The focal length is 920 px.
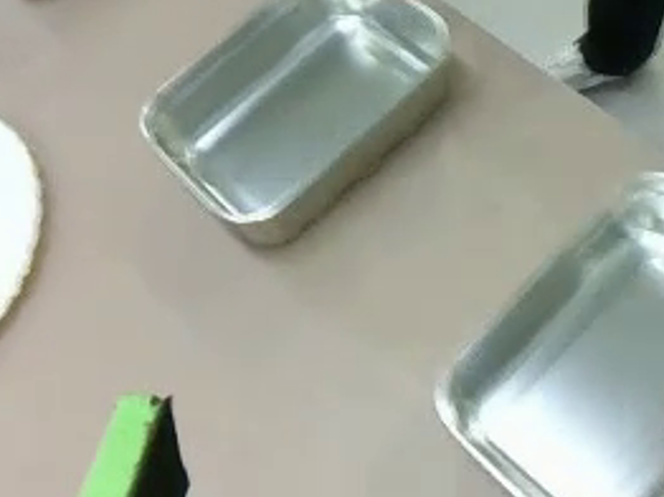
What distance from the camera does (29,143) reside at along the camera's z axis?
66.2 centimetres

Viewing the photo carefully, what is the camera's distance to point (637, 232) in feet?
1.652

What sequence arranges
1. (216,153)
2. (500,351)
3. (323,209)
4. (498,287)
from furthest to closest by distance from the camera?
(216,153), (323,209), (498,287), (500,351)

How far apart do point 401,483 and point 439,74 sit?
0.245 m

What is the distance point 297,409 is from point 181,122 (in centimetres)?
20.6

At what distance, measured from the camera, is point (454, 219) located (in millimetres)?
555

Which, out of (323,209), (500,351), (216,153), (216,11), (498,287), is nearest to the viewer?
(500,351)

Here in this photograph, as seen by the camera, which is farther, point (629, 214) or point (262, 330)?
point (262, 330)

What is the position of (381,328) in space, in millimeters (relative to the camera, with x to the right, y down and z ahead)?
(29, 47, 537)

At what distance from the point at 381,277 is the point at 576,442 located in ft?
0.501

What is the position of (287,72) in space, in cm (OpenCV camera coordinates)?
(-3.1, -12.2, 62.9)

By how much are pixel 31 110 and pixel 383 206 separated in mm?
296

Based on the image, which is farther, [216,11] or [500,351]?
[216,11]

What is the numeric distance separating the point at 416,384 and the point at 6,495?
26.9cm

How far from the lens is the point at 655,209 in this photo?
49.0cm

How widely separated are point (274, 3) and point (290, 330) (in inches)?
8.55

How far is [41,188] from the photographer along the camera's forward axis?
2.102 feet

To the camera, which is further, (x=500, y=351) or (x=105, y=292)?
(x=105, y=292)

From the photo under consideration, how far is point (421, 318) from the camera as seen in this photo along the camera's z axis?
533 mm

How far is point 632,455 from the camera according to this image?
1.546 feet

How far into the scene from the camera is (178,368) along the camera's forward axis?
1.827 ft

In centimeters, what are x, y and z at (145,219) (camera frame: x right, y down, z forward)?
(-12.6, -1.8, 60.9)

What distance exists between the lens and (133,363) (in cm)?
56.5
